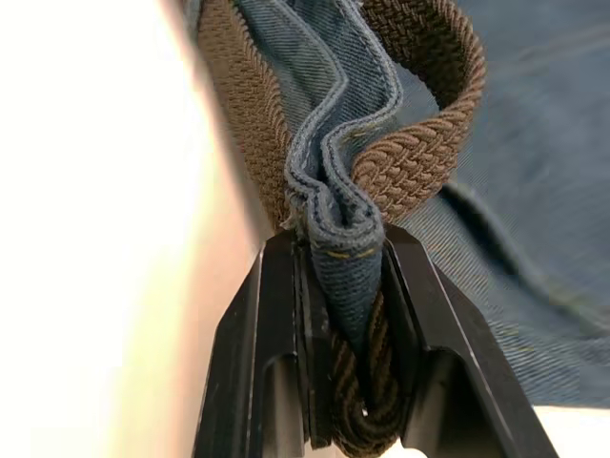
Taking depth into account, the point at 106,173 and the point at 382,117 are 13.9 cm apart.
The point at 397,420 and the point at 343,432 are 1.0 cm apart.
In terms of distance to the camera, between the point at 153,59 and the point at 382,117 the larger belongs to the point at 153,59.
